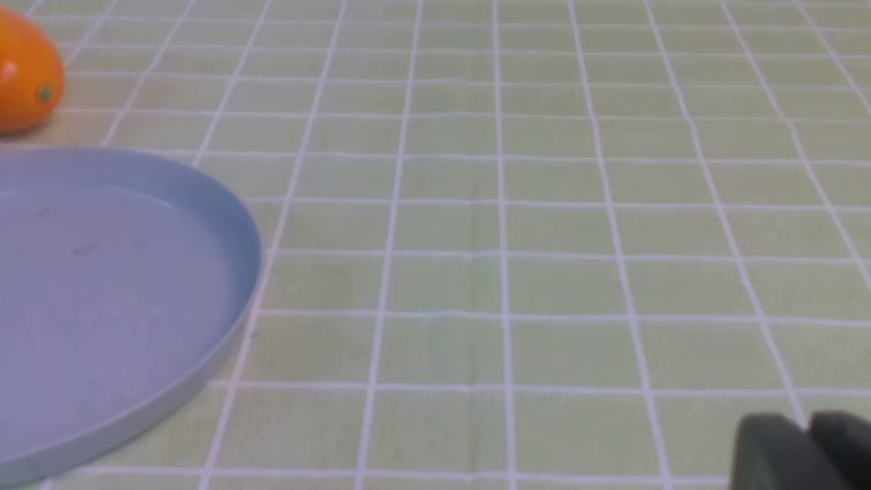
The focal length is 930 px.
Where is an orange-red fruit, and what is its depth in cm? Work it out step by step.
Position in the image: (5, 68)
Edges: (13, 13), (13, 133)
Apparent size = 133 - 13 = 120 px
Actual size ≈ 6.2 cm
Distance from the camera = focal length * actual size / apparent size = 930 * 6.2 / 120 = 48.0 cm
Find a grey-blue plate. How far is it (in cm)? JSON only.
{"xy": [70, 308], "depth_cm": 39.3}
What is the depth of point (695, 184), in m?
0.482
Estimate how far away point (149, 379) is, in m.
0.359
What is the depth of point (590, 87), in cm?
57.2
